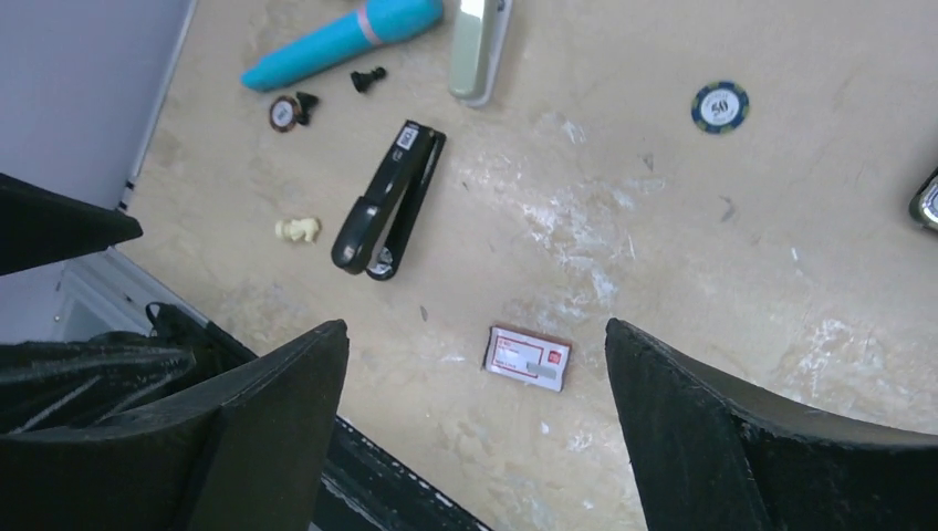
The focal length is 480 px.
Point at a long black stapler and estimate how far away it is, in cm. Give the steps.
Location: (373, 238)
Endpoints: (359, 273), (418, 124)
Apparent size = sqrt((418 - 359)**2 + (273 - 124)**2) = 160 px
Actual size ~ 14.0 cm
Distance from the camera = focal length * actual size / apparent size = 480 * 14.0 / 160 = 42.0 cm
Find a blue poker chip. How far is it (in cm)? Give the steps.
Location: (721, 100)
Endpoints: (708, 84), (731, 129)
Apparent size = sqrt((731 - 708)**2 + (129 - 84)**2) = 51 px
Actual size ~ 4.0 cm
Distance from the camera = focal length * actual size / apparent size = 480 * 4.0 / 51 = 37.6 cm
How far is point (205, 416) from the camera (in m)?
0.075
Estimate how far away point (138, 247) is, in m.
0.602
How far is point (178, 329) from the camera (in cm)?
55.5
